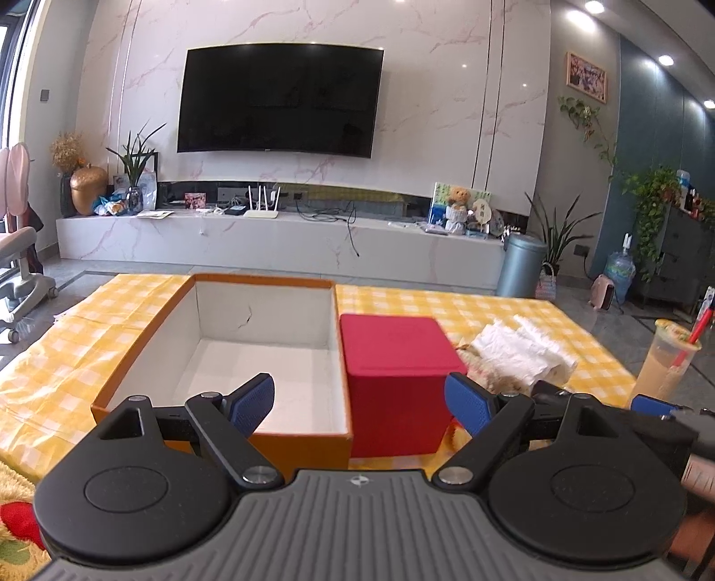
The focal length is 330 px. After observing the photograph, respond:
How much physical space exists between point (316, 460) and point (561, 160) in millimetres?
2329

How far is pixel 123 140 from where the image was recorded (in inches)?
61.00

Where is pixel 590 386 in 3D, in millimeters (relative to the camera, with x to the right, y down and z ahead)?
(385, 148, 445)

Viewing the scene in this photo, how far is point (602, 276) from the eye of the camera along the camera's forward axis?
1784 millimetres

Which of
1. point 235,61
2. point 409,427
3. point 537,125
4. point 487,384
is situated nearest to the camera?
point 409,427

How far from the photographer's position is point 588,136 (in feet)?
5.550

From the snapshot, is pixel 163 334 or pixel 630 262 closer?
pixel 163 334

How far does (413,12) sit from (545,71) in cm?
91.4

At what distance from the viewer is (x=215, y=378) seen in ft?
1.260

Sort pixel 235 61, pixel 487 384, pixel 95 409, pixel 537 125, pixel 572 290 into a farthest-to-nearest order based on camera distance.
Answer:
pixel 572 290
pixel 537 125
pixel 235 61
pixel 487 384
pixel 95 409

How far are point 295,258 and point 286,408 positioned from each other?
143.1cm

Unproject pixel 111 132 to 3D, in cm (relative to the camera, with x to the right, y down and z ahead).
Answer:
(-159.8, -106.7, 151.1)

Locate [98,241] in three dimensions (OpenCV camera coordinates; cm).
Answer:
(-161.5, -34.9, 158.6)

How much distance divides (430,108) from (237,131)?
1074mm

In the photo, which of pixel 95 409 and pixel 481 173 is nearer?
pixel 95 409

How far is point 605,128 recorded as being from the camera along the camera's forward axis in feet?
5.445

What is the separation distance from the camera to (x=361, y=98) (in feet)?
5.013

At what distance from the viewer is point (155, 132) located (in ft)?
5.076

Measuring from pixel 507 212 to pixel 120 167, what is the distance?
8.219ft

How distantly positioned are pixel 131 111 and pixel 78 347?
1.927m

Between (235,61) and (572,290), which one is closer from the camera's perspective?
(235,61)

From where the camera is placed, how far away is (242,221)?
5.340 ft

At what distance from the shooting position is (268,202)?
1.787 meters
